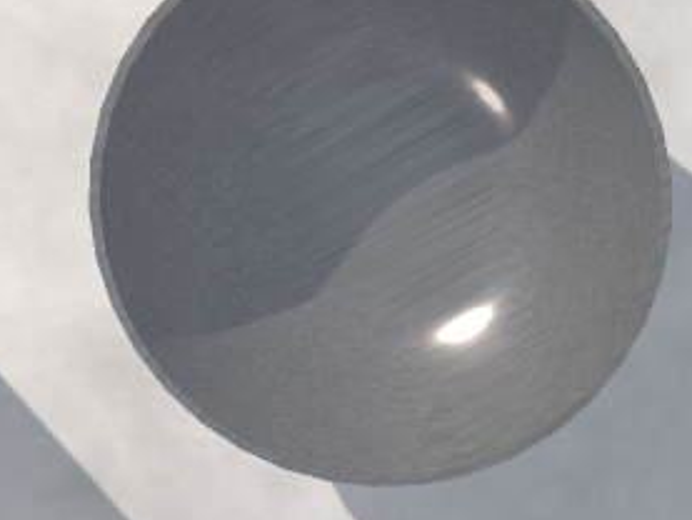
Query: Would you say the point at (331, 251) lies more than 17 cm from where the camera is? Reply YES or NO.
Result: YES
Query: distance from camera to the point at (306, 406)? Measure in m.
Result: Estimated at 0.350 m.
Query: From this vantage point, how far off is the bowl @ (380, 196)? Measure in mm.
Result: Looks like 362 mm.
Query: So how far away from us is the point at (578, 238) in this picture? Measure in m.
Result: About 0.341 m.
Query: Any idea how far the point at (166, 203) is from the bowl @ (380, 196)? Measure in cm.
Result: Roughly 6.8 cm.
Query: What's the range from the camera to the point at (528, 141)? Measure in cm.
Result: It's about 34.9 cm away.
